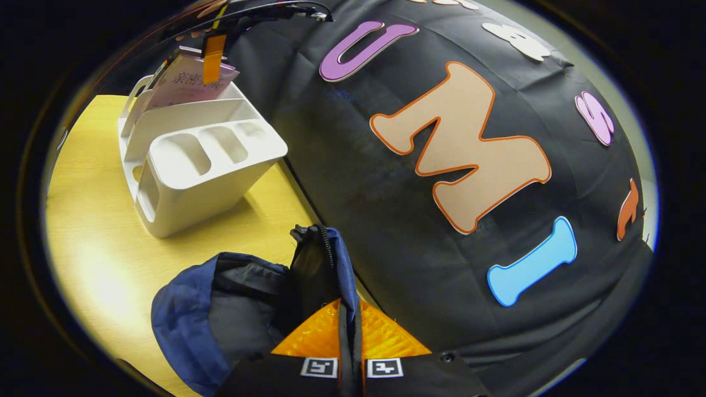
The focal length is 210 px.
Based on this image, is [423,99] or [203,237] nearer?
[203,237]

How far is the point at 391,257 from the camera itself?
1.685 ft

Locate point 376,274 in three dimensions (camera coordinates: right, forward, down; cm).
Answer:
(6.6, 54.6, 24.4)

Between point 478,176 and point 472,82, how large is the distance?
24.0 cm

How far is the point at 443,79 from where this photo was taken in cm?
35.5

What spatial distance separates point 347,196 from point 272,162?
0.25 metres

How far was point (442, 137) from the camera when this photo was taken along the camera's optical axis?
1.295ft

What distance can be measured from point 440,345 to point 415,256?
14.93 inches

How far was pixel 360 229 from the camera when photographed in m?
0.55

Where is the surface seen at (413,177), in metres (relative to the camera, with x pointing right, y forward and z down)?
(0.136, 0.451, -0.055)

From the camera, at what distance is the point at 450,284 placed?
0.43 meters

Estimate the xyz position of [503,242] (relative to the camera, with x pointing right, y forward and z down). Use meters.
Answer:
(0.338, 0.360, 0.104)

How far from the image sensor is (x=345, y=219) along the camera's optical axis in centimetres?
57.1

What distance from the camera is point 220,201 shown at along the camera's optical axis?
31.6 cm

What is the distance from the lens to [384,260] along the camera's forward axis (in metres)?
0.53

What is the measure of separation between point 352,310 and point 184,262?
11.61 inches

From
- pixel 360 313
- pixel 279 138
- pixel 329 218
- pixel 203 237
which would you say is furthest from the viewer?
pixel 329 218

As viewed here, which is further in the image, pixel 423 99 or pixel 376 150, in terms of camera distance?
pixel 376 150

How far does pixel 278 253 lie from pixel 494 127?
578 mm

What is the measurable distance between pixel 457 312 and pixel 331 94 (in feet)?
2.49

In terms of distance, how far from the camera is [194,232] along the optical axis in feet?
0.94

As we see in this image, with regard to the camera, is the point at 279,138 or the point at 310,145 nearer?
the point at 279,138

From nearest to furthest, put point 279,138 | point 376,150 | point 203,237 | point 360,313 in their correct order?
point 360,313 → point 203,237 → point 279,138 → point 376,150
